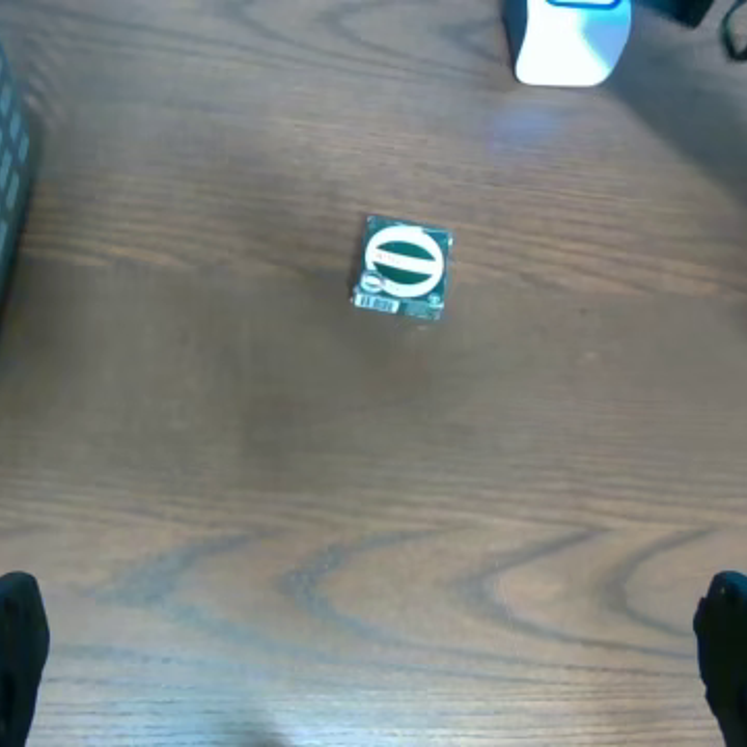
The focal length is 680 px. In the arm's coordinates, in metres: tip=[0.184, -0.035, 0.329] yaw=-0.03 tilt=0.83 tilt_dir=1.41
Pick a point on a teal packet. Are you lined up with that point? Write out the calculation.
Teal packet: at (399, 287)
Spot straight below the gripper: (279, 627)
Error right in the image ≈ 0.069 m
Error up in the image ≈ 0.225 m
Image right, in the arm's axes = (cos(yaw), sin(yaw)) = (cos(-0.03), sin(-0.03)) = (1.000, -0.030)
Image up, in the arm's axes = (-sin(yaw), cos(yaw)) = (0.030, 1.000)
Move = error right * image right + error up * image up = 0.069 * (1.000, -0.030) + 0.225 * (0.030, 1.000) = (0.076, 0.223) m
New position = tip + move = (0.184, -0.035) + (0.076, 0.223) = (0.260, 0.188) m
Distance to move = sqrt(0.076^2 + 0.223^2) = 0.236 m
Lined up (within 0.02 m)? 0.236 >= 0.02, so no
